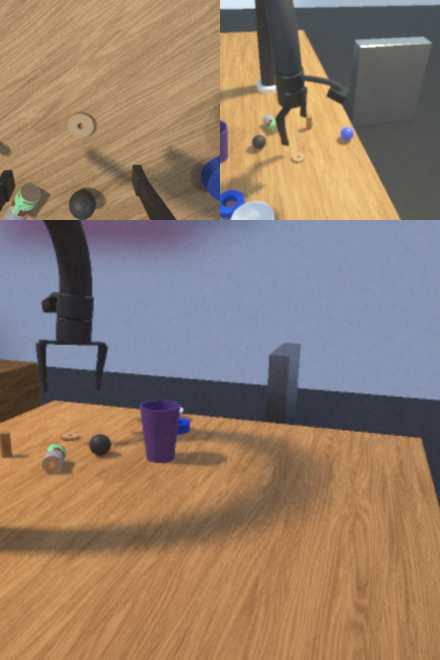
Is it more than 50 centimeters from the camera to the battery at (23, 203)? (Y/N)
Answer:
N
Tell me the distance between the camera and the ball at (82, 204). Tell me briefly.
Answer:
The depth is 25.9 centimeters.
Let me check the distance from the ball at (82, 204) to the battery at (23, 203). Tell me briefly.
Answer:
8.4 centimeters
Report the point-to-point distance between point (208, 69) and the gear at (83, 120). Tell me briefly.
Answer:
16.4 centimeters or so.
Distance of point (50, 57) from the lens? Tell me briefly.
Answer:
It's about 22.6 centimeters away.
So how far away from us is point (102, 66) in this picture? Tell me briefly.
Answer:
The camera is 23.3 centimeters from point (102, 66).
